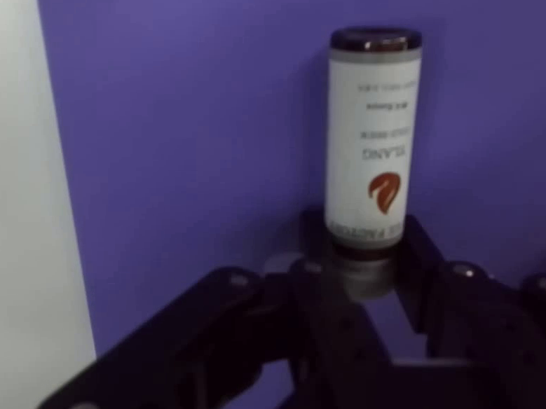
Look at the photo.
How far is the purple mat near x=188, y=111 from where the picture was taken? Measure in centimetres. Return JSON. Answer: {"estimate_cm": 16.0}
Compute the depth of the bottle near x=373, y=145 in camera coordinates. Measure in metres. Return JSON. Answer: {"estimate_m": 0.138}
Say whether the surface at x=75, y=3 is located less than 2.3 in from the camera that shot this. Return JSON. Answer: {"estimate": false}
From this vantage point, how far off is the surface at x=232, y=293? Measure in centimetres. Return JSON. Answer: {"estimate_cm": 11.5}
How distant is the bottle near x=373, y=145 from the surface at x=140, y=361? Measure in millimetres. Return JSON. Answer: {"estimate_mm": 81}
